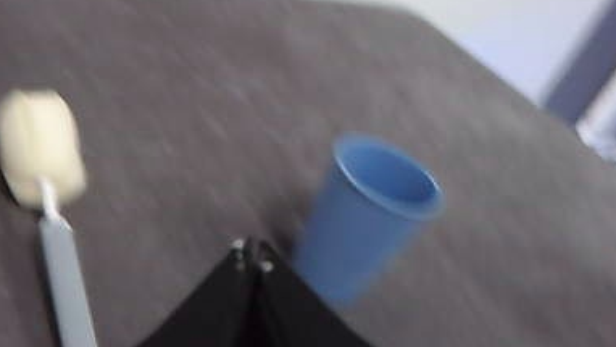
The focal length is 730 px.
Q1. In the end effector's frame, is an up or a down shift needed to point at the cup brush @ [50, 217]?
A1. down

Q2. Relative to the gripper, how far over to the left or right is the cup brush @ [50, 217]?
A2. left 131 millimeters

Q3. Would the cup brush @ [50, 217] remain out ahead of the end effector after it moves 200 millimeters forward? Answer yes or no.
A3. yes

